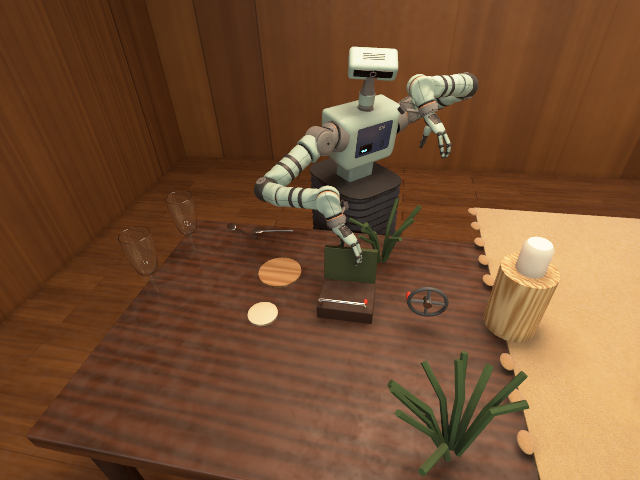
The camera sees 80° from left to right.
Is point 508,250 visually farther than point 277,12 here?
No

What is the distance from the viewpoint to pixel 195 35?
342.7 centimetres

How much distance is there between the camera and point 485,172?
365.7cm

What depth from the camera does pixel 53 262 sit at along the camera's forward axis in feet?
8.669

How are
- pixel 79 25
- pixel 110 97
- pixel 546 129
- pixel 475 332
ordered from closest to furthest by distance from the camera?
pixel 475 332 → pixel 79 25 → pixel 110 97 → pixel 546 129

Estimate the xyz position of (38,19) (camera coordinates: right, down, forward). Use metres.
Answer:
(-1.766, -1.383, 2.379)

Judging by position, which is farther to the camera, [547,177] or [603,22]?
[547,177]

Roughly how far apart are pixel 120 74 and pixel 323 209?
9.261 ft

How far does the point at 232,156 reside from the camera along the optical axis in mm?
4104

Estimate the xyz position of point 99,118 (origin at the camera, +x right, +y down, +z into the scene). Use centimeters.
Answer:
(-170.8, -94.1, 293.7)

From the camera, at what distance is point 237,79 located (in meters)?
3.593

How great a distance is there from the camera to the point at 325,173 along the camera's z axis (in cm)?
181.3

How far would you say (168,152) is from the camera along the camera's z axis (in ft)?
12.715

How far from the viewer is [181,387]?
105.8 cm

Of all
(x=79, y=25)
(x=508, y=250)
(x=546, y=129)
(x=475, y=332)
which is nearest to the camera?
(x=475, y=332)

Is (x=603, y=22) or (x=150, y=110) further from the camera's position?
(x=150, y=110)

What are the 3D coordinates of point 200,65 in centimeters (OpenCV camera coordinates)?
(-112.8, -164.7, 358.1)

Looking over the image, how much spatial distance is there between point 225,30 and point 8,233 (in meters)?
2.346

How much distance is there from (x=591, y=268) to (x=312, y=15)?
2856mm

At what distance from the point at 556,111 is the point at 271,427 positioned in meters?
3.499

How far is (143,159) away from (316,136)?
104.01 inches

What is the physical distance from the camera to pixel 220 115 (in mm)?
3845

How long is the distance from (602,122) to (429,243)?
9.088ft
